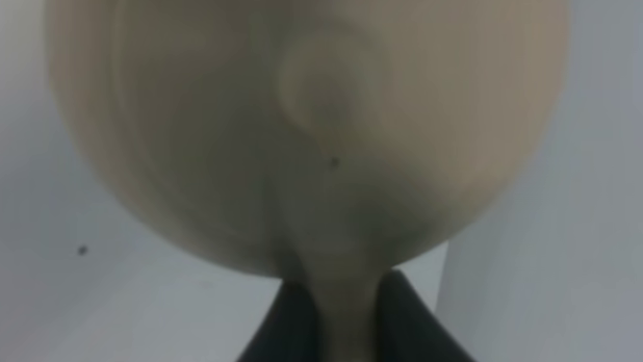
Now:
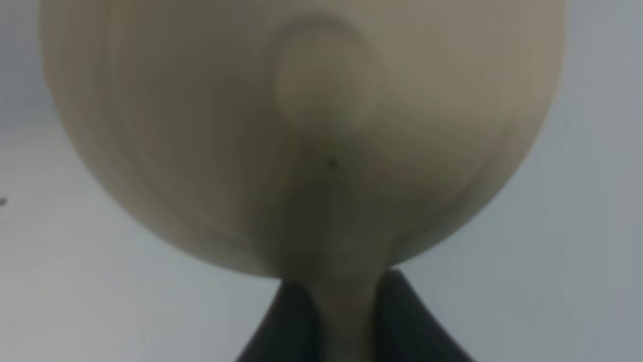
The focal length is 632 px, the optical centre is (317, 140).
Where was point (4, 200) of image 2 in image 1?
[84, 248]
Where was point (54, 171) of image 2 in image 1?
[122, 215]
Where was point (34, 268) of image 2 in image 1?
[130, 315]
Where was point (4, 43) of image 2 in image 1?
[43, 99]
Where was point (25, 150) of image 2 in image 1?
[90, 198]
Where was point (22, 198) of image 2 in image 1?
[99, 245]
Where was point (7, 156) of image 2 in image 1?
[74, 206]
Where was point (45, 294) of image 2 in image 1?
[148, 341]
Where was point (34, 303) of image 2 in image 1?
[140, 351]
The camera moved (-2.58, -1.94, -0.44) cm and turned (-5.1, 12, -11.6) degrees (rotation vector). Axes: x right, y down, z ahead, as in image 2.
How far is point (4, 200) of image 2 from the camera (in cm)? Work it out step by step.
In image 1: (84, 248)
Lens distortion: small
With the camera's turn undone = (84, 248) rotated by (5.1, -12, 11.6) degrees = (-92, 132)
Parallax in x = -92 - 4 = -96 px
Pixels from centre = -92 - 317 = -409 px
Depth = (focal length * move right - pixels from centre * move ahead) / parallax = (632 * (-2.58) - (-409) * (-0.44)) / (-96) = (-1630.56 - 179.96) / (-96) = -1810.52 / (-96) = 18.9 cm
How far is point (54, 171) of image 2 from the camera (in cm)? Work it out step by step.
In image 1: (122, 215)
Lens distortion: small
With the camera's turn undone = (122, 215) rotated by (5.1, -12, 11.6) degrees = (-40, 104)
Parallax in x = -40 - 54 = -94 px
Pixels from centre = -40 - 317 = -357 px
Depth = (focal length * move right - pixels from centre * move ahead) / parallax = (632 * (-2.58) - (-357) * (-0.44)) / (-94) = (-1630.56 - 157.08) / (-94) = -1787.64 / (-94) = 19.0 cm
